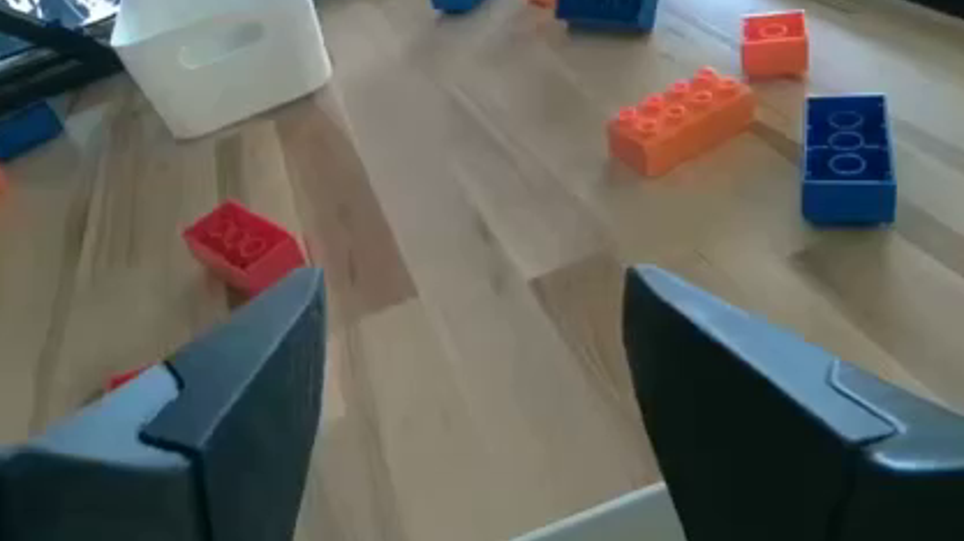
left or right of the jaws: the blue block at x=847, y=130
Reply in plain English.
Answer:
It's right for the blue block at x=847, y=130.
the orange brick at x=775, y=31 or the orange block at x=692, y=116 closer to fingers
Reply in plain English.
Answer:
Pretty sure it's the orange block.
The blue block at x=847, y=130 — how far ahead of the fingertips along the approach axis, in cm? Reply in plain English.
Answer:
Something like 20.4cm.
